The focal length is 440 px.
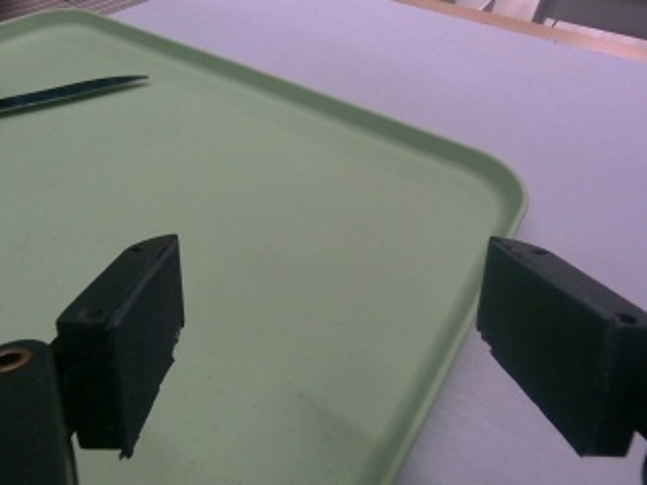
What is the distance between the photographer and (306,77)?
309 millimetres

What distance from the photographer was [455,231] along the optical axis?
0.685 feet

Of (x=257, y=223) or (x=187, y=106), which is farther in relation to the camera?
(x=187, y=106)

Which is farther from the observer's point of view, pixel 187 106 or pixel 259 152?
pixel 187 106

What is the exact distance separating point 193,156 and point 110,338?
0.183 metres

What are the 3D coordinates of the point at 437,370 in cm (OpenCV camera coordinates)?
(3.8, 4.3, 15.0)

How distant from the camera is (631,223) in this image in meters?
0.230

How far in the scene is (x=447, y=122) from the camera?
0.924 feet

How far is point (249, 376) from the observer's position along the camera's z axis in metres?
0.152

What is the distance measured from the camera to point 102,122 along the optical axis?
24.9 cm

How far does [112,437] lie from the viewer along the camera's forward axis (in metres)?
0.068

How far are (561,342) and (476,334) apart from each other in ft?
0.328

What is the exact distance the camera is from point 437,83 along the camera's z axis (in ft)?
1.040

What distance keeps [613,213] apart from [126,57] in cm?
32.1

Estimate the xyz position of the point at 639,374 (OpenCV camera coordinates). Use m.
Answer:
(0.048, 0.020, 0.071)

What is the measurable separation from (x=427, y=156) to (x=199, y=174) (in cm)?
12.3

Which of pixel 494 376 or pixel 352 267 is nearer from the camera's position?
pixel 494 376

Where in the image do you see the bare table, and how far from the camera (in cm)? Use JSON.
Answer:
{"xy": [571, 122], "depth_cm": 29.4}
